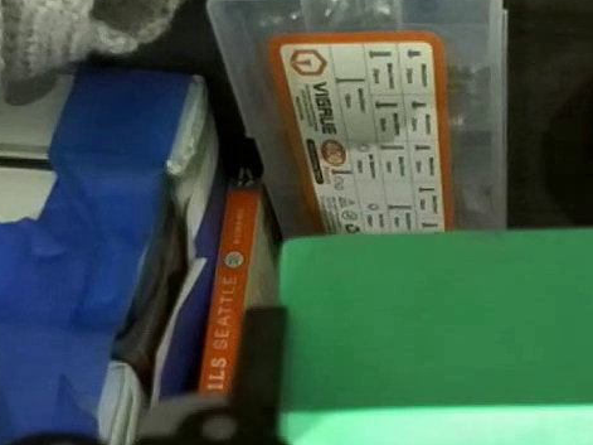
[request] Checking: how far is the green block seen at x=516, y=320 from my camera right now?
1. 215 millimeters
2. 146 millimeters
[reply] 2. 146 millimeters
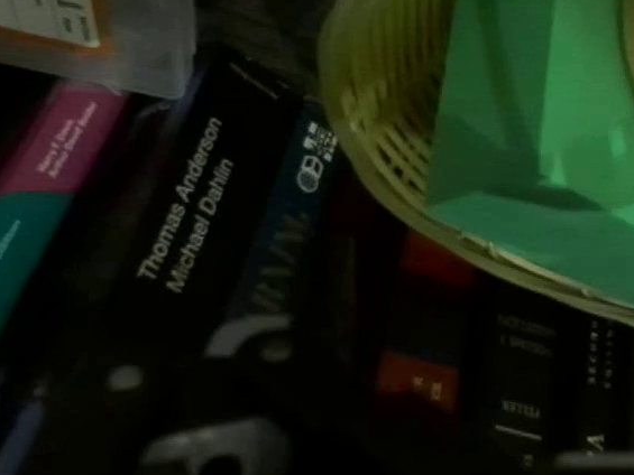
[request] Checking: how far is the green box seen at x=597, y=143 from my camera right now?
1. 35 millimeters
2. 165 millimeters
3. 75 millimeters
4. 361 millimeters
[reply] 2. 165 millimeters
